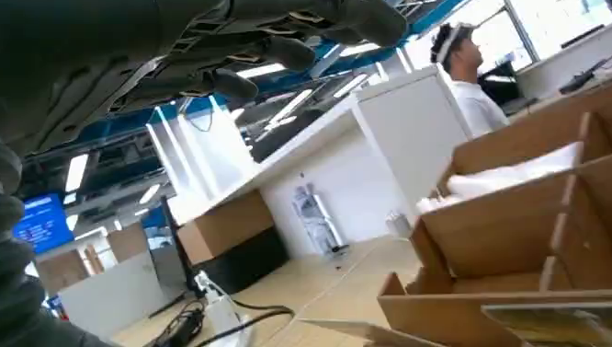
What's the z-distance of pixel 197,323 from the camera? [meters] Approx. 0.531 meters.
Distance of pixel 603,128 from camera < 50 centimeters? Yes.
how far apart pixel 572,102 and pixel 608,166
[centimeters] Approx. 5.2 centimeters.
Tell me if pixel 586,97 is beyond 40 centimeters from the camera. No.
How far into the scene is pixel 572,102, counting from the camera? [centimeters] Approx. 20.3 centimeters.
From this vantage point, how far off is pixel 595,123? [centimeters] Approx. 19.3 centimeters.
